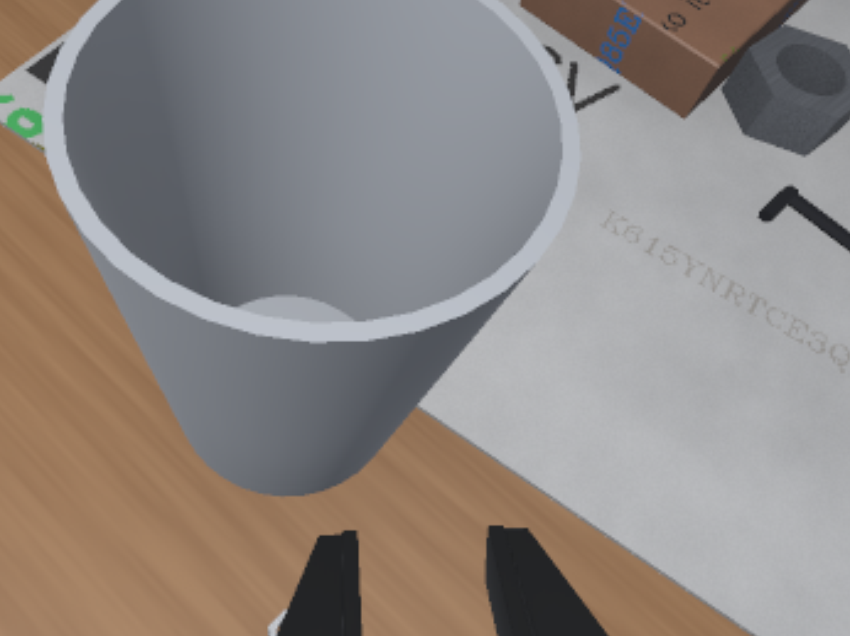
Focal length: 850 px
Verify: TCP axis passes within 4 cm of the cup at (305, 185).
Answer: yes
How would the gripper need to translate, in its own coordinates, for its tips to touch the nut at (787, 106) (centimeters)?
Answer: 14.1 cm right, then 1.4 cm up, then 18.6 cm forward
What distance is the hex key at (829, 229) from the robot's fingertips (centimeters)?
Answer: 22.2 cm
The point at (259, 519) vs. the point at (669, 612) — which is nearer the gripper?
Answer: the point at (259, 519)
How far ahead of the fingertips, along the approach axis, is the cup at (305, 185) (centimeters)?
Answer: 10.4 cm
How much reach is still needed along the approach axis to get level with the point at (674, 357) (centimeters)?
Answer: 12.0 cm
